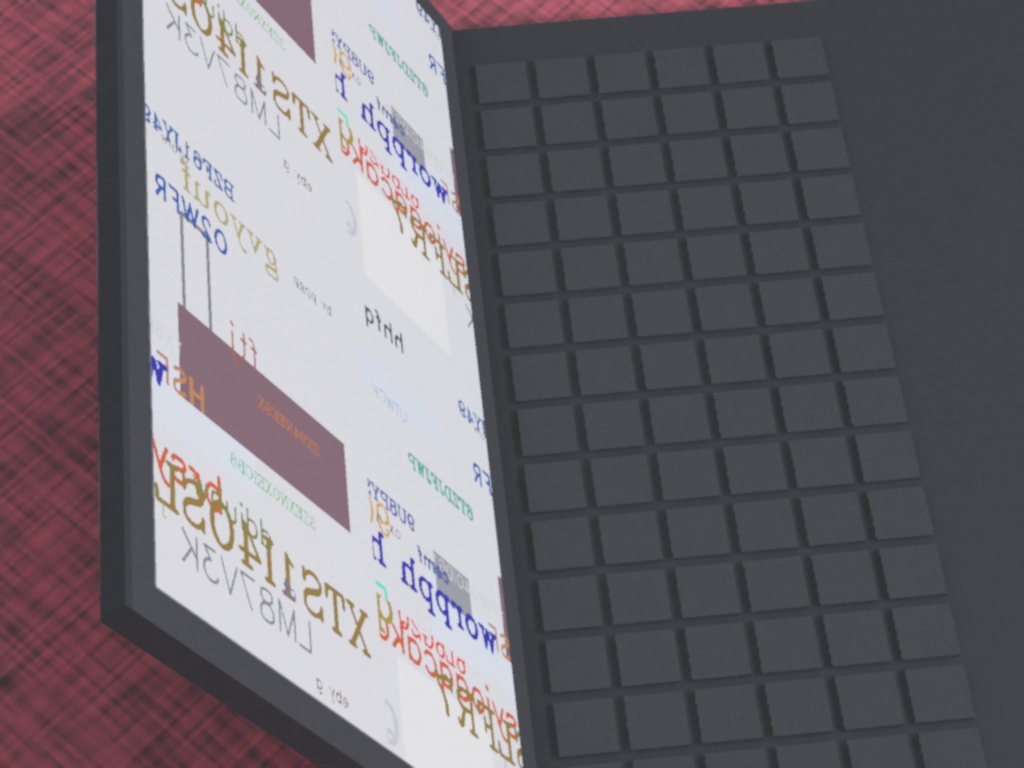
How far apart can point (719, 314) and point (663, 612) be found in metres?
0.103

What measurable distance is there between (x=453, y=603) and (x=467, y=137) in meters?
0.190

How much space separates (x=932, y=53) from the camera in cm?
80.8

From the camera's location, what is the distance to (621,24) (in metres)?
0.817

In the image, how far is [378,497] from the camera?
63.6 centimetres

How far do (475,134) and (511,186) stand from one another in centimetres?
2.5

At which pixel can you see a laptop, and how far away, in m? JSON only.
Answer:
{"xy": [569, 378], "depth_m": 0.738}

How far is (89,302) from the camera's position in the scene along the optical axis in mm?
771

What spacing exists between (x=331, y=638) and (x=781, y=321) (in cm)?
21.7

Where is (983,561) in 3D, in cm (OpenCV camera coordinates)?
(13.0, 4.9, 70.1)

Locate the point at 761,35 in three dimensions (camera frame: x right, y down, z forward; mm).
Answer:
(80, -112, 813)

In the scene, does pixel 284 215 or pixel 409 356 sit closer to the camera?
pixel 284 215

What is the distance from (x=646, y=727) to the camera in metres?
0.672

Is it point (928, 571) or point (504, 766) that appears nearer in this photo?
point (504, 766)

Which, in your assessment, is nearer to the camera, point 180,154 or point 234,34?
point 180,154

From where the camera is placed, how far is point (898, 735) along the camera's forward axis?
67.0cm

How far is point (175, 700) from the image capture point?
0.693m

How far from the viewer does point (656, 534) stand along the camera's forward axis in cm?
70.6
